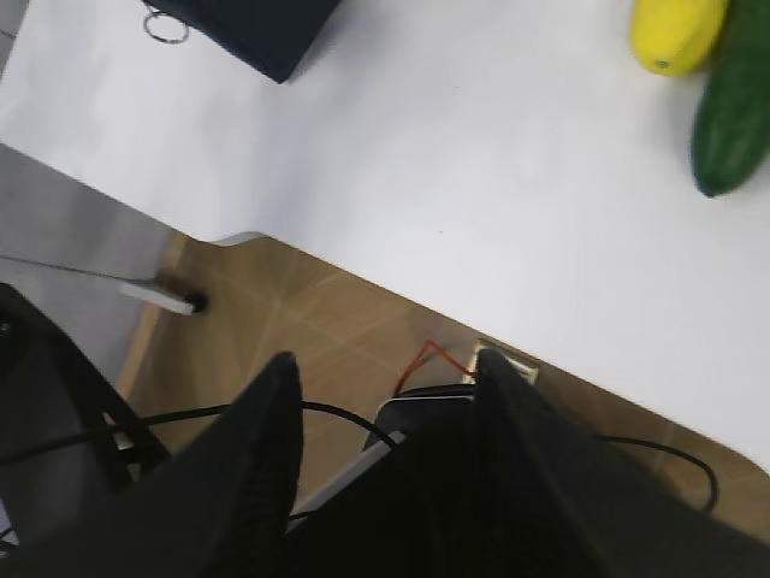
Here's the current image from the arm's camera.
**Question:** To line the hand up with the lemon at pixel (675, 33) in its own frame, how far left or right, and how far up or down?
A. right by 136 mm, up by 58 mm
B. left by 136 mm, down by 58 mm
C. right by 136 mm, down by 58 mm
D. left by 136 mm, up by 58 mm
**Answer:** A

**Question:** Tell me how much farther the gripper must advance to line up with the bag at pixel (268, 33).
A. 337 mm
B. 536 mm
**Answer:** A

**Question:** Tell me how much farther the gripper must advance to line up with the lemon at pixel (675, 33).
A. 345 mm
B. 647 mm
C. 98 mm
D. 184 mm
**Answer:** D

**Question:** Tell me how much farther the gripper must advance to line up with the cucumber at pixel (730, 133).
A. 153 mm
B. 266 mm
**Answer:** A

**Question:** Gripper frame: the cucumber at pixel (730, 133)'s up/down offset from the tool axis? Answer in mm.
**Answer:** up by 20 mm

